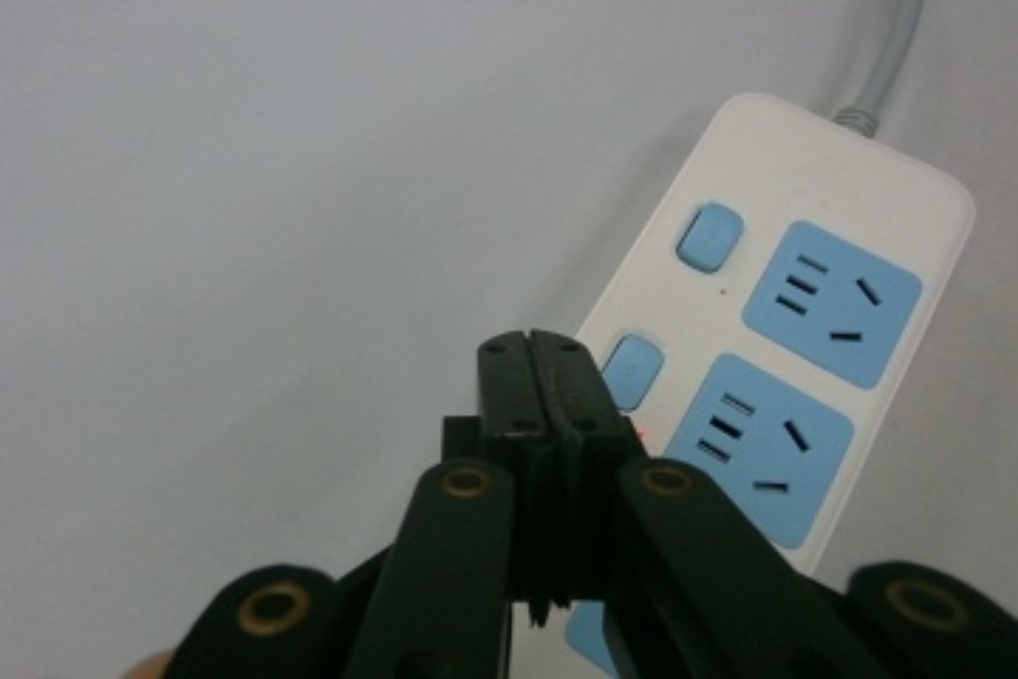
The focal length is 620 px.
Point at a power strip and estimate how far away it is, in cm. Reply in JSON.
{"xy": [753, 326], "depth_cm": 15.1}
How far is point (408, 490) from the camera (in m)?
0.172
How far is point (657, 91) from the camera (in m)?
0.212
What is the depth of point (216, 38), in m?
0.230
